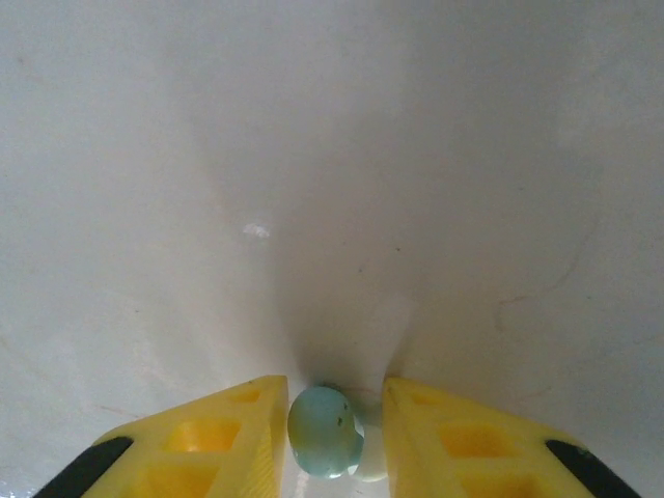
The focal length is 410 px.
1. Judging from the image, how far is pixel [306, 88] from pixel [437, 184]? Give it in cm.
A string stretched from pixel [306, 88] to pixel [437, 184] would measure 2.5cm.
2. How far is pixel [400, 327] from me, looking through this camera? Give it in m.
In this image, the depth of pixel [400, 327] is roughly 0.081m.
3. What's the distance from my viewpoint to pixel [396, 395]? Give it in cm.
Pixel [396, 395] appears at a camera distance of 7.9cm.
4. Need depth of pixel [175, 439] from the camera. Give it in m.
Seen from the camera, pixel [175, 439] lies at a depth of 0.067m.
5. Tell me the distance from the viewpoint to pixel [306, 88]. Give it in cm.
Looking through the camera, pixel [306, 88] is about 6.2cm away.
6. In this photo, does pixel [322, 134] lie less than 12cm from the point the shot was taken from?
yep
